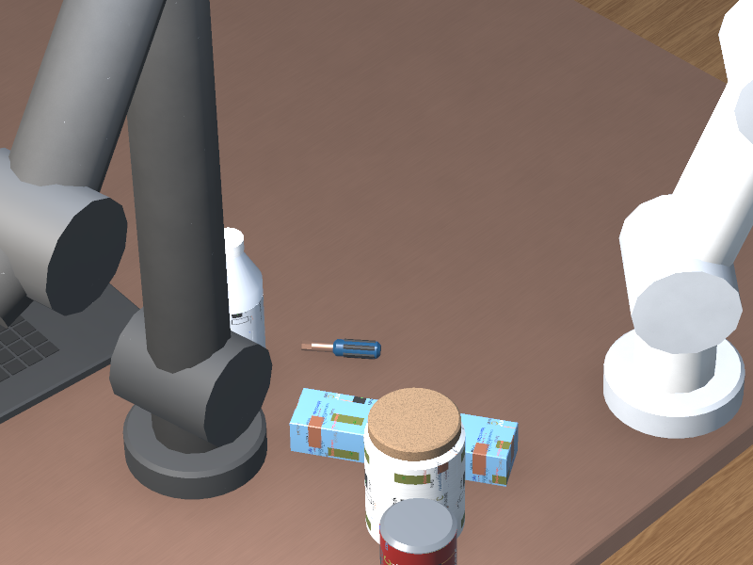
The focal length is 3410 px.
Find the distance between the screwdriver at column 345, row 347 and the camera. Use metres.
3.22 metres
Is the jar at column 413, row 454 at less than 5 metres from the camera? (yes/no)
yes
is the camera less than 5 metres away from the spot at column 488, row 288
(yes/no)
yes
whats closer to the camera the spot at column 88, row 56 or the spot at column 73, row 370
the spot at column 88, row 56
